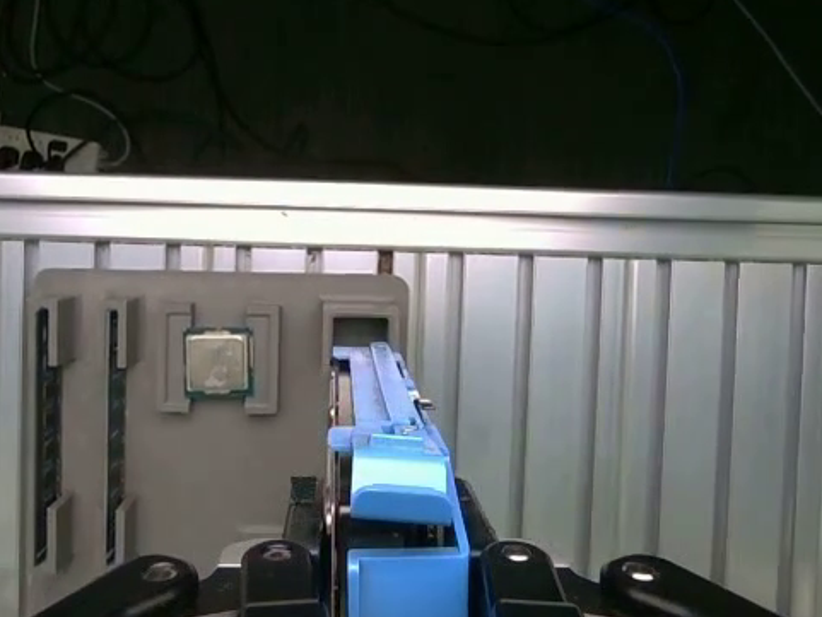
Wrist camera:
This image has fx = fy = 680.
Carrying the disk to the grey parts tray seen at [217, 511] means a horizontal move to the left in the frame.
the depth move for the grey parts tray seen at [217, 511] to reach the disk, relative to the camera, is closer
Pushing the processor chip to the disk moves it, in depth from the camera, closer
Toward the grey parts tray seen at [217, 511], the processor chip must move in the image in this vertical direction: down.
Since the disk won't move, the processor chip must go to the right in the image to meet it.
